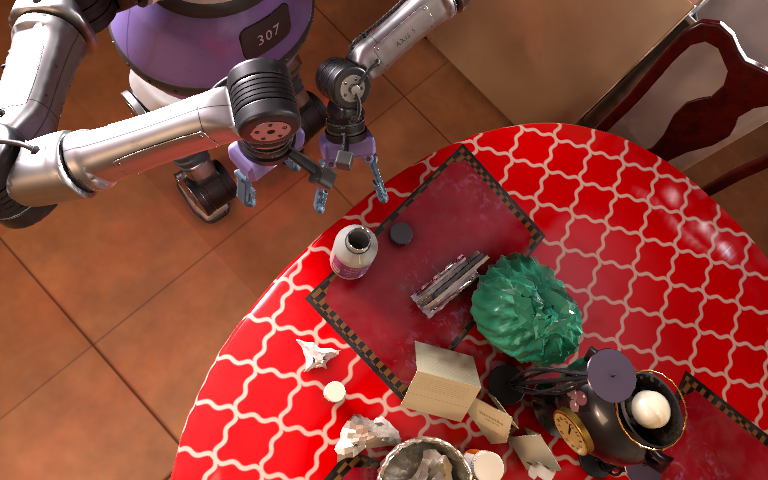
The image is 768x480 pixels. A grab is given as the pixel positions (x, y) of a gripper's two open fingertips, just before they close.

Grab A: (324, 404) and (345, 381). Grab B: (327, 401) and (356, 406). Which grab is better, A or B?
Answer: A

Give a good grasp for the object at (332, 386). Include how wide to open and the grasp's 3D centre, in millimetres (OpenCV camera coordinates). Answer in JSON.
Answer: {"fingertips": [[330, 377], [336, 407]], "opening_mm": 55, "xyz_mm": [-92, 278, 1023]}

